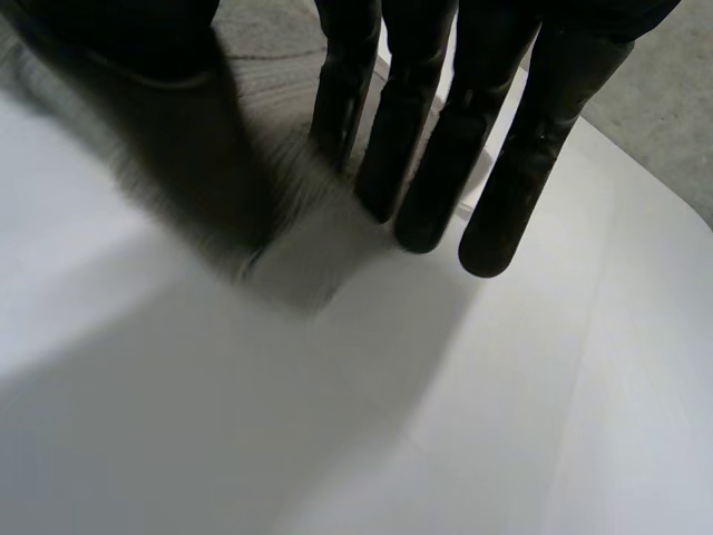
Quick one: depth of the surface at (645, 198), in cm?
45
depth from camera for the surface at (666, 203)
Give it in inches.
19
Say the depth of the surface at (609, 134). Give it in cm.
53
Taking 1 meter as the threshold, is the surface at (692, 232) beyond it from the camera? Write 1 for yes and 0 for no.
0
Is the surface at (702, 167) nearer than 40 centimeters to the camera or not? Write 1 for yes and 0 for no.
0
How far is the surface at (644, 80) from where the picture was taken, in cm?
49
